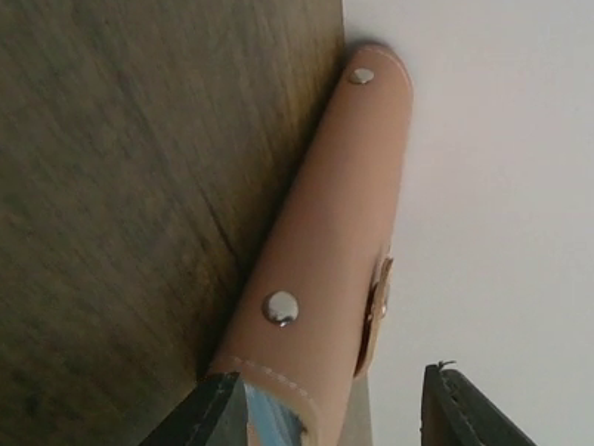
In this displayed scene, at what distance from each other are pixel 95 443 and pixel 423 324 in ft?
0.722

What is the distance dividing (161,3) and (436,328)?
236 mm

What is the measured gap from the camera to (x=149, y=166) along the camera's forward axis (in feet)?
0.253

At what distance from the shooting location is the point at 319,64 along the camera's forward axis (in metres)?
0.147

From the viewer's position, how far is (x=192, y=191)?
91mm

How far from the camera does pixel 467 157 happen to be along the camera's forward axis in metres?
0.189

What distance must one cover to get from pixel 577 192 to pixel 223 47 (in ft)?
0.463

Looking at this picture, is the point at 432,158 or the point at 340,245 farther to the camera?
the point at 432,158

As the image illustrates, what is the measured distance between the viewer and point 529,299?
23.6 cm

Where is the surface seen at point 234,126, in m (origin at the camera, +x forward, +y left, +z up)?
(0.102, 0.011, 0.017)

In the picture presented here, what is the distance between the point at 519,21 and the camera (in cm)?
14.7

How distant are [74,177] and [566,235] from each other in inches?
7.20

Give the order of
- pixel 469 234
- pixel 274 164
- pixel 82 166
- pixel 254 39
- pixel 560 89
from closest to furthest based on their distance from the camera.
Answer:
1. pixel 82 166
2. pixel 254 39
3. pixel 274 164
4. pixel 560 89
5. pixel 469 234

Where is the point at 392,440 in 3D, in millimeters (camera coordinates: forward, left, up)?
(415, -68, -155)

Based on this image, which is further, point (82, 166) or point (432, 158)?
point (432, 158)

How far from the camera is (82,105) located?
0.062 metres

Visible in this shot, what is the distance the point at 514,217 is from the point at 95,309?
0.167 meters

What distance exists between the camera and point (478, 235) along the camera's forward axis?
21.7 centimetres

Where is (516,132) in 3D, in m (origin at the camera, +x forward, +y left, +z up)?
(0.175, -0.068, 0.028)

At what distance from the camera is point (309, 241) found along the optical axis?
4.84 inches

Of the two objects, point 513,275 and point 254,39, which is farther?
point 513,275

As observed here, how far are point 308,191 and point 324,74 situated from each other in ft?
0.131

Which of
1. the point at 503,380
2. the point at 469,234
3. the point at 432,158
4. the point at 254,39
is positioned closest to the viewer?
the point at 254,39
